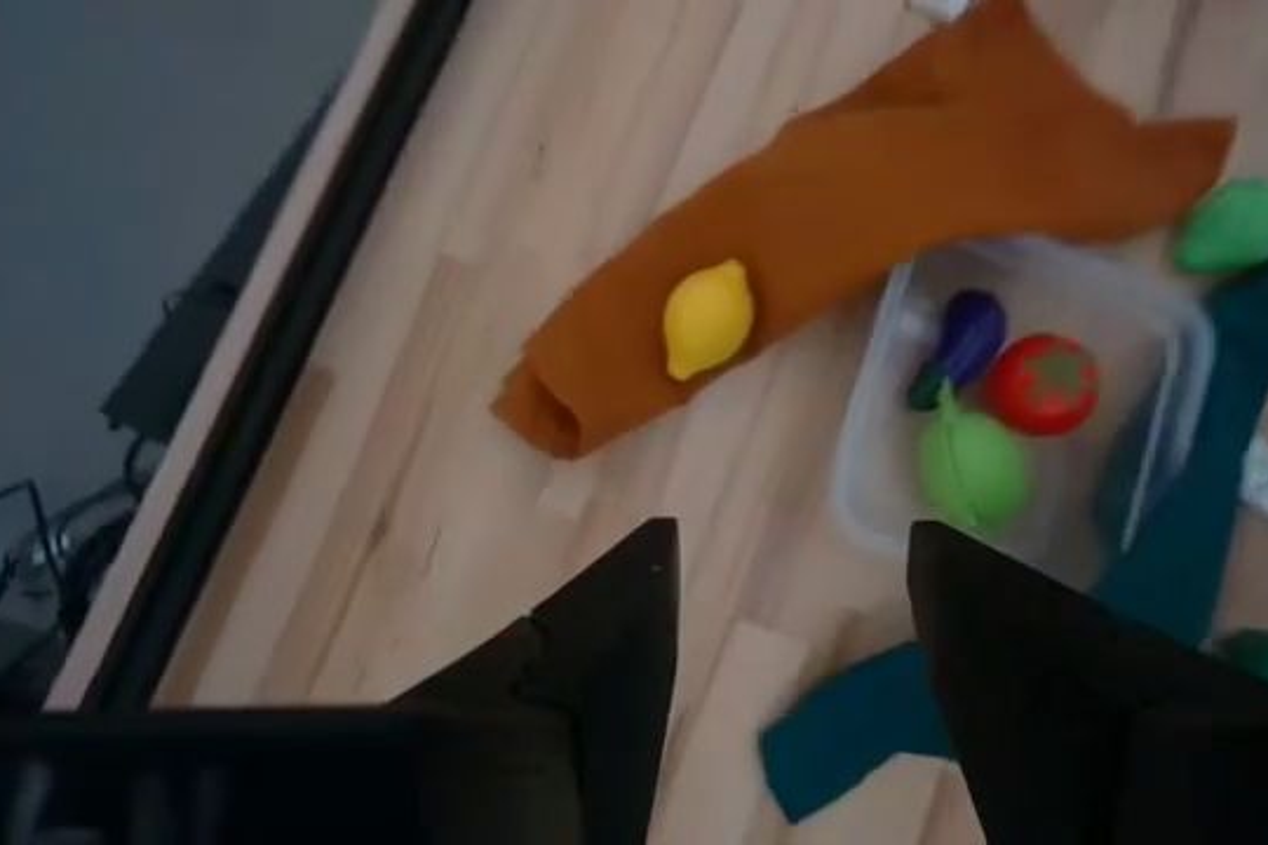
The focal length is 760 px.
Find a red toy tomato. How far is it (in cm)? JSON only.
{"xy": [1043, 374], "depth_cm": 39.0}
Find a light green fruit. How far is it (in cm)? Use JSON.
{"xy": [1248, 219], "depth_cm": 42.6}
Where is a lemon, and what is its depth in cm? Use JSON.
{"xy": [710, 306], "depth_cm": 37.8}
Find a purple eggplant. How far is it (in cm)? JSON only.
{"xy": [970, 339], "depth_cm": 40.2}
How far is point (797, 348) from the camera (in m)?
0.422
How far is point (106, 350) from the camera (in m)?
1.153
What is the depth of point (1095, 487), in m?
0.438
